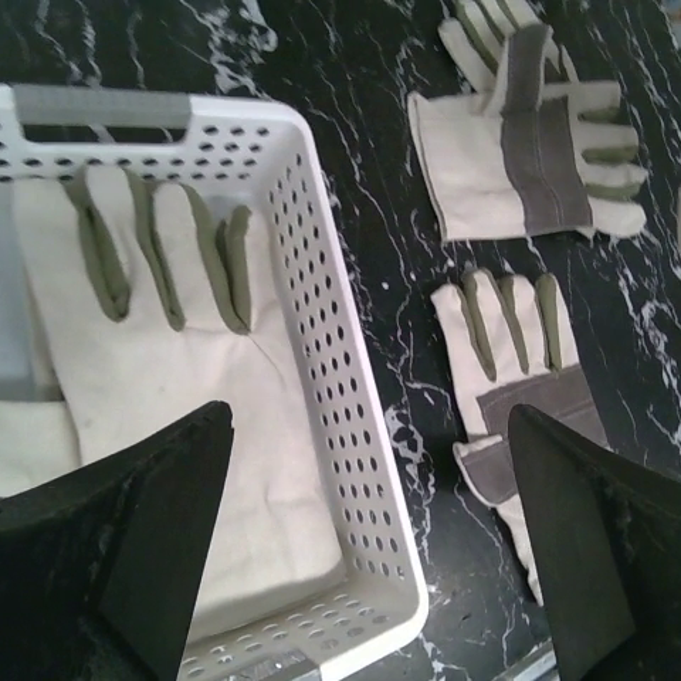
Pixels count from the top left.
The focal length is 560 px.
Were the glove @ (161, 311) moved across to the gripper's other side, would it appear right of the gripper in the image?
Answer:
yes
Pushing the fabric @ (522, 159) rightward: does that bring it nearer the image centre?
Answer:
no
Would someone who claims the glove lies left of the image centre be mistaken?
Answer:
no
